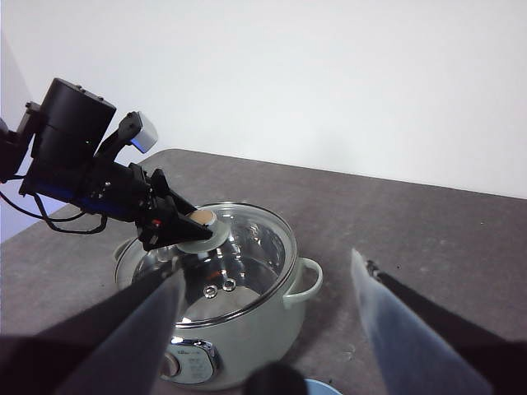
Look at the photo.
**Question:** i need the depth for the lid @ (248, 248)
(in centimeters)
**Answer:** 55.4 cm

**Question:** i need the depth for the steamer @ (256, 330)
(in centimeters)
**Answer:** 41.9 cm

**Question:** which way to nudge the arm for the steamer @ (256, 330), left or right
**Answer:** Left

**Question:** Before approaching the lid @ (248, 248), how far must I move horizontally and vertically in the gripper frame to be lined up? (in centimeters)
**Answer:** Left: 3.2 cm, down: 20.0 cm

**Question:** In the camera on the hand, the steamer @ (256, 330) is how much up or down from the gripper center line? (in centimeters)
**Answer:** Down: 22.0 cm

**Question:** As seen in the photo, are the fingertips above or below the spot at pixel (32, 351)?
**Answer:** Above

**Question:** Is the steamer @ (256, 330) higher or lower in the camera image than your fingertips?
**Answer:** Lower

